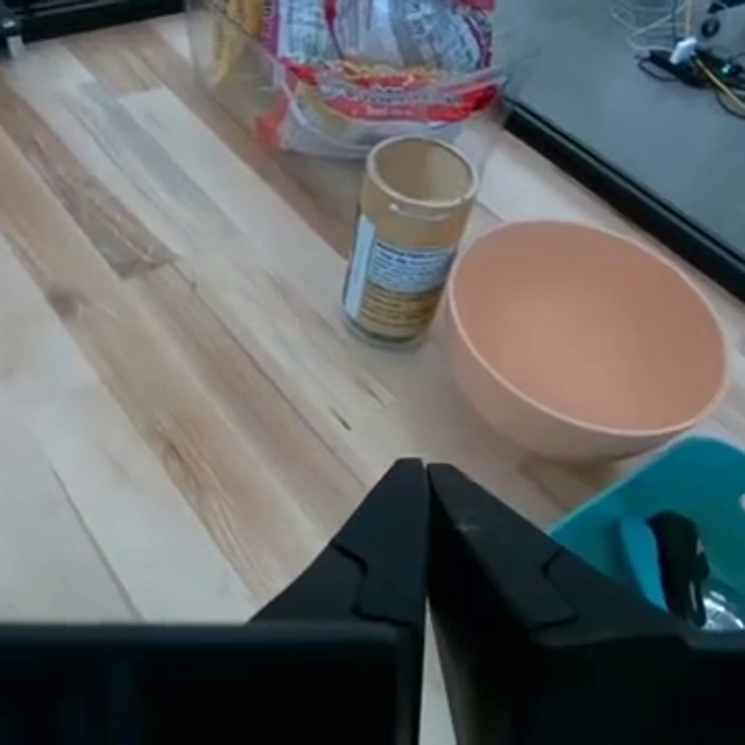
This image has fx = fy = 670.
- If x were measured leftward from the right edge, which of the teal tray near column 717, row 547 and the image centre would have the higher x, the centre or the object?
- the centre
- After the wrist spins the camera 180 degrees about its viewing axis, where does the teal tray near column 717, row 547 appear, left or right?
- left
